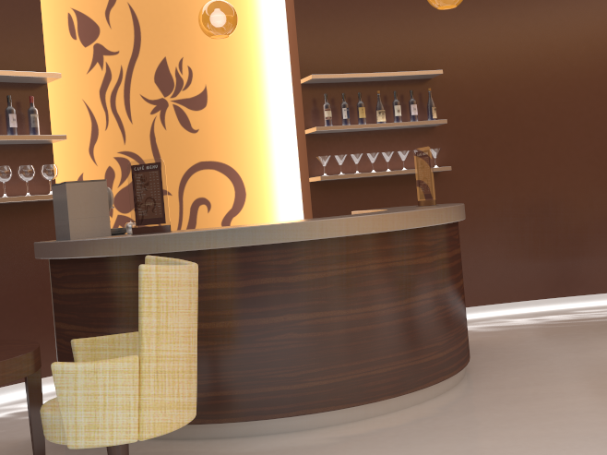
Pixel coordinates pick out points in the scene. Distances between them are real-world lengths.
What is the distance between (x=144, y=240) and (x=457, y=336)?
2008mm

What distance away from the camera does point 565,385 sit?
4831 mm

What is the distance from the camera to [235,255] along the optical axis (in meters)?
4.27

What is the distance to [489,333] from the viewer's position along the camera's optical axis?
22.1ft

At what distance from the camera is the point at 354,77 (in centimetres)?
705

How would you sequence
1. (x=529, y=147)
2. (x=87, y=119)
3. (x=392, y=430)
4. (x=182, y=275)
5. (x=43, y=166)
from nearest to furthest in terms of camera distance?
(x=182, y=275), (x=392, y=430), (x=43, y=166), (x=87, y=119), (x=529, y=147)

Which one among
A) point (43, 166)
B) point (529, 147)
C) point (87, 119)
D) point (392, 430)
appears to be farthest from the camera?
point (529, 147)

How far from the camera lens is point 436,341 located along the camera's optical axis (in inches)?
189

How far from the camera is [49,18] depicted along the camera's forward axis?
268 inches

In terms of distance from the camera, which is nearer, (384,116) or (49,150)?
(49,150)

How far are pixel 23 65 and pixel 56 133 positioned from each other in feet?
3.26

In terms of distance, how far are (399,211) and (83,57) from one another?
3661mm

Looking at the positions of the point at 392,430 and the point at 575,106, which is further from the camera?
the point at 575,106

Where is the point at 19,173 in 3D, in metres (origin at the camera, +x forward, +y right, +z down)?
(5.73, -1.99, -0.38)

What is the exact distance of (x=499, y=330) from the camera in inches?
269

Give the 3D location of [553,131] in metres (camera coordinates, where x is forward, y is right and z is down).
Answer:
(7.69, 2.35, -0.91)

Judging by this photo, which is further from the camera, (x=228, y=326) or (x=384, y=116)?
(x=384, y=116)

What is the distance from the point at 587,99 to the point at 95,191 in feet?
16.2

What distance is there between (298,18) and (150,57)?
1362mm

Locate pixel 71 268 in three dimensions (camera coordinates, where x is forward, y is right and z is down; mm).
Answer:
(4659, -1319, 230)

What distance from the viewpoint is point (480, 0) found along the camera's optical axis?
24.9 feet

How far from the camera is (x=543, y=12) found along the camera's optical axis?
7659mm

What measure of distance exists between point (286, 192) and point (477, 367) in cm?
304
